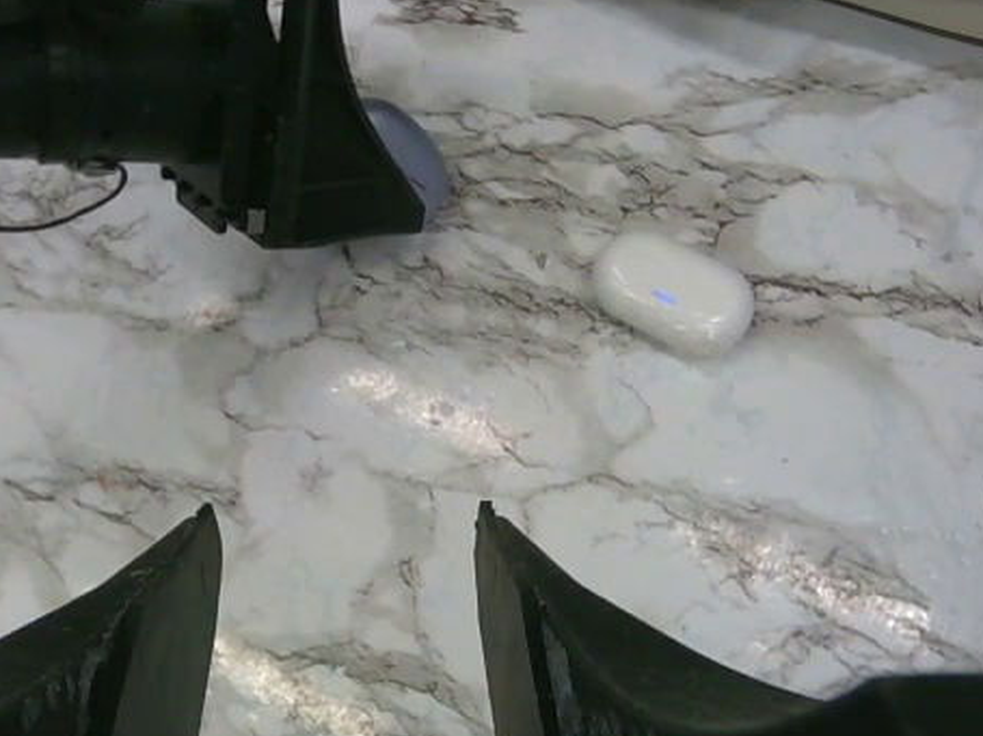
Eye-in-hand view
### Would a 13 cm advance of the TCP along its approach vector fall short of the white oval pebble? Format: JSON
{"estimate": true}

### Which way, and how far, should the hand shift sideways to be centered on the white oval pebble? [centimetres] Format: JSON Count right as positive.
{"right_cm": 12.0}

